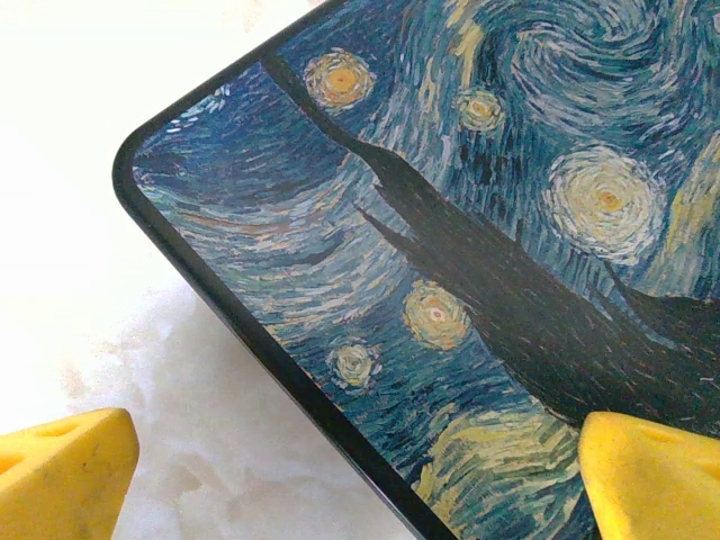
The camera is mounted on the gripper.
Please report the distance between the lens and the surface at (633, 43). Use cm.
About 12.3 centimetres.
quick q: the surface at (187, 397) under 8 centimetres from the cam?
Nope.
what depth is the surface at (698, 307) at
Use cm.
About 10.4 centimetres.
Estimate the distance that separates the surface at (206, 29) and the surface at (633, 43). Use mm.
About 180 millimetres.
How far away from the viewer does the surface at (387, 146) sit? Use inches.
About 4.2 inches.
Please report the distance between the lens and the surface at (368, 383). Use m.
About 0.093 metres.
